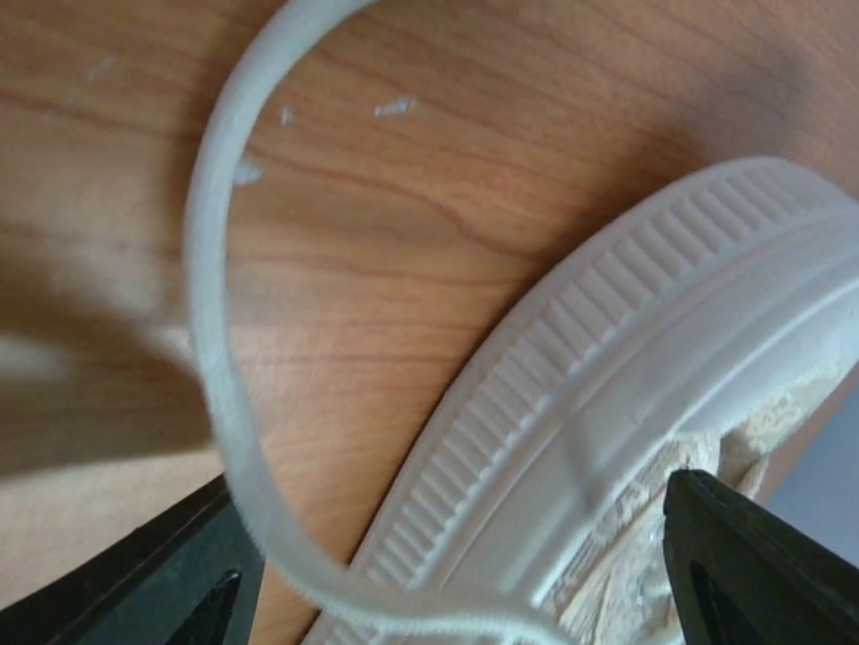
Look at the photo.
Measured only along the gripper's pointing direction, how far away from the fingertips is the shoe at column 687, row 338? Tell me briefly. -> Something like 1.0 inches.
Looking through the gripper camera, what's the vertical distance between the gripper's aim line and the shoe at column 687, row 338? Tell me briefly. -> A correction of 0.7 inches up.
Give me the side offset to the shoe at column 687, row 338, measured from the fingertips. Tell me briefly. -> Best guess: 1.7 inches right.
